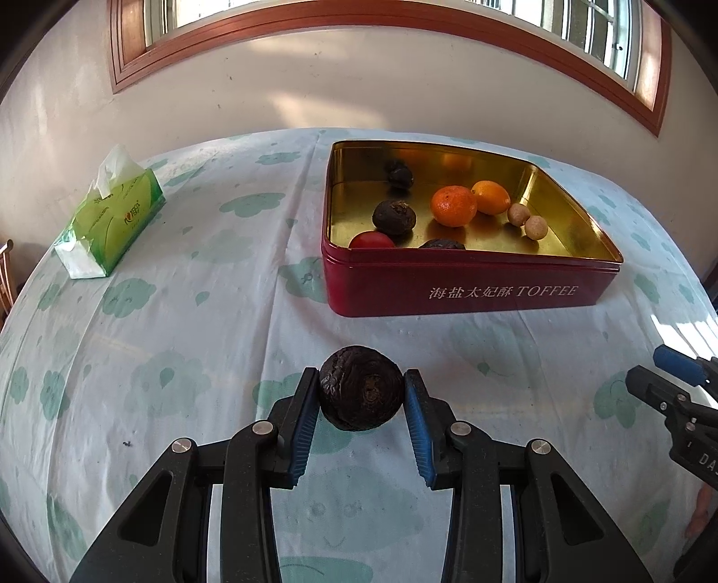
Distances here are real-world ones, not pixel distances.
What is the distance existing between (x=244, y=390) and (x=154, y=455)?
71mm

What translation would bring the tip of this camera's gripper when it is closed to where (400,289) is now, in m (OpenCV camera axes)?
(0.022, -0.042, 0.020)

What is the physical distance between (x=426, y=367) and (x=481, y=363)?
0.034m

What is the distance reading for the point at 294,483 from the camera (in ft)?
0.216

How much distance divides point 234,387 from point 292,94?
0.584 meters

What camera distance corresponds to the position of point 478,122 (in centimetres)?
47.5

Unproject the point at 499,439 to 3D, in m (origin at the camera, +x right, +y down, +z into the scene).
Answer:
(0.073, 0.071, 0.119)

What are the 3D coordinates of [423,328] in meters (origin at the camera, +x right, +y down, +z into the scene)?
(0.038, 0.015, 0.163)

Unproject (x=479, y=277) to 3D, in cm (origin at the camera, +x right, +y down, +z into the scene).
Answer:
(6.7, -1.5, 14.6)

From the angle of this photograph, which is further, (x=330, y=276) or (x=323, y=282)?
(x=323, y=282)

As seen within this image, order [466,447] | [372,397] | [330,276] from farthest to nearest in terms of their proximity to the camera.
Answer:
[330,276] → [372,397] → [466,447]

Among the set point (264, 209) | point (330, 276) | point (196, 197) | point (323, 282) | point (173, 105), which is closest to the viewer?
point (330, 276)

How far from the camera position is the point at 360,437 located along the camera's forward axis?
0.123m

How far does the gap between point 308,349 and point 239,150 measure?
38.7 centimetres

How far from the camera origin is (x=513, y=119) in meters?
0.453

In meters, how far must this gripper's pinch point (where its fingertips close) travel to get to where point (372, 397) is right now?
0.027

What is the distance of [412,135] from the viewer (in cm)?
40.0

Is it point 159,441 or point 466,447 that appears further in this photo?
point 159,441

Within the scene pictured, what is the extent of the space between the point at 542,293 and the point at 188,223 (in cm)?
32.1

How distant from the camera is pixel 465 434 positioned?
72 mm

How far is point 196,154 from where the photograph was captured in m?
0.376

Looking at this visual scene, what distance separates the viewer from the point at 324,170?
300mm

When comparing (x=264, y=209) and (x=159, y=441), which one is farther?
(x=264, y=209)

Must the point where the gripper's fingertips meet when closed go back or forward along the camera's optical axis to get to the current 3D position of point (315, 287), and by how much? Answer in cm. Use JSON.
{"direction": "forward", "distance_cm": 5.2}

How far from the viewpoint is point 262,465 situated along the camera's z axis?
6.4cm

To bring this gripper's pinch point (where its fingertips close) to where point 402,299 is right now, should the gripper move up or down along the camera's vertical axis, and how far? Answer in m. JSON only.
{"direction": "up", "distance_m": 0.037}

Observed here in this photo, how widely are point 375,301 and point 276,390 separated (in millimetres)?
74
